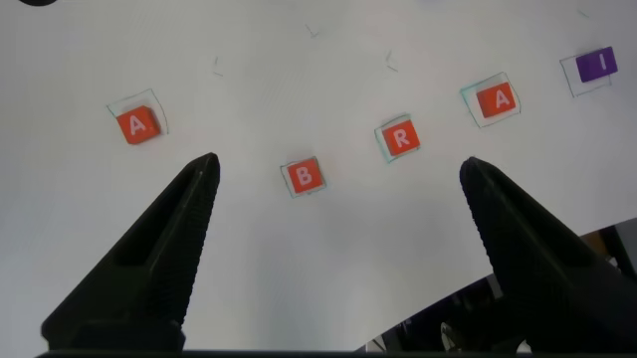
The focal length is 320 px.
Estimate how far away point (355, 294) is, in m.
0.354
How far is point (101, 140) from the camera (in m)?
0.331
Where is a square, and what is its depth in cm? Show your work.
Location: (488, 114)
Opposite edges: (483, 80), (500, 121)
Apparent size = √((500 − 483)² + (121 − 80)²) = 44 px
Real size ≈ 4.9 cm
Depth = focal length × real size / apparent size = 320 × 4.9 / 44 = 35.6 cm
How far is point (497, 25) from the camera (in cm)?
35.4
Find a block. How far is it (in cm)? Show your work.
Location: (137, 123)
Opposite edges: (122, 132), (153, 118)
Apparent size = √((153 − 122)² + (132 − 118)²) = 34 px
Real size ≈ 3.3 cm
Depth = focal length × real size / apparent size = 320 × 3.3 / 34 = 31.1 cm
